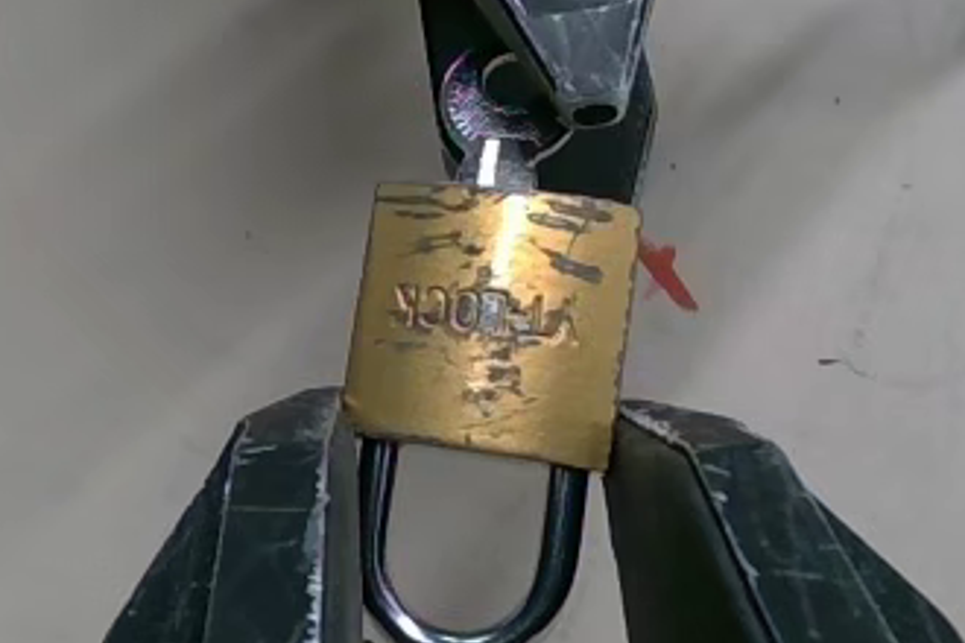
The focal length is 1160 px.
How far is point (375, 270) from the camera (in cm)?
10.7
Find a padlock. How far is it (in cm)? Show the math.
Pixel: (492, 322)
Edge pixels: (358, 302), (624, 340)
Span in pixels = √((624 − 358)² + (340 − 302)²) = 269 px
Actual span ≈ 2.4 cm
Depth = focal length × actual span / span in pixels = 1160 × 2.4 / 269 = 10.3 cm
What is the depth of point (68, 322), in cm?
20.0
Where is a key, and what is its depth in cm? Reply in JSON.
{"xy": [498, 153], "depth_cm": 11.7}
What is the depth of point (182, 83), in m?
0.22
